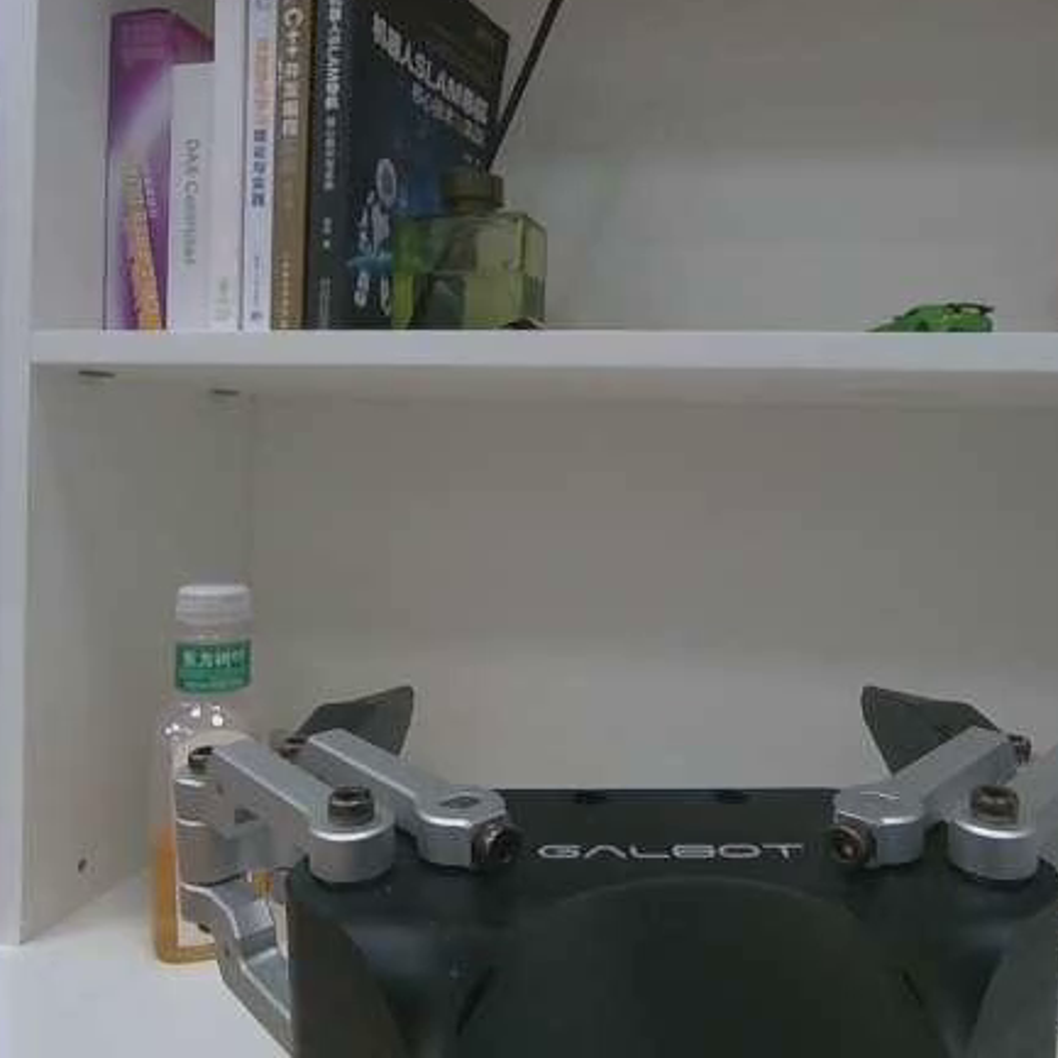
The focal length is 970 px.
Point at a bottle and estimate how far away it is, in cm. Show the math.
Location: (470, 262)
Edge pixels: (394, 249), (546, 249)
Apparent size = 546 - 394 = 152 px
Real size: about 9.5 cm
Distance = focal length * real size / apparent size = 970 * 9.5 / 152 = 60.6 cm
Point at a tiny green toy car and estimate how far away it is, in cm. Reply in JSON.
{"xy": [963, 313], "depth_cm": 48.9}
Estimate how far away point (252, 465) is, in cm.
75.6
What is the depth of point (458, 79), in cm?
66.6
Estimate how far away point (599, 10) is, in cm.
71.0
